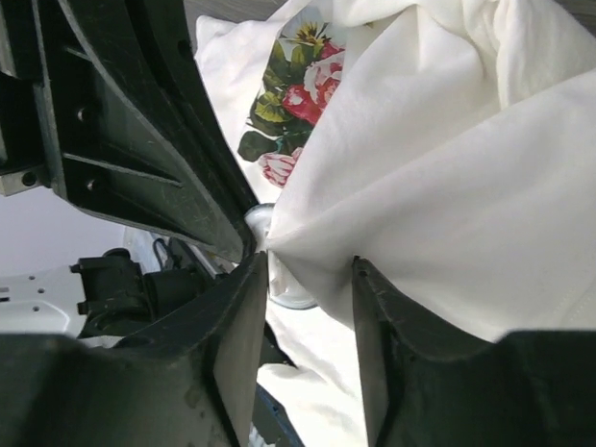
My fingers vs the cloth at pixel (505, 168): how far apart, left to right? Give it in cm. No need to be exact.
7 cm right

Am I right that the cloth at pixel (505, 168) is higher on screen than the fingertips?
yes

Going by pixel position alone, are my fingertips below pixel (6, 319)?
no

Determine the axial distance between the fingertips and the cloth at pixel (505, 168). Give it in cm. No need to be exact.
approx. 3 cm

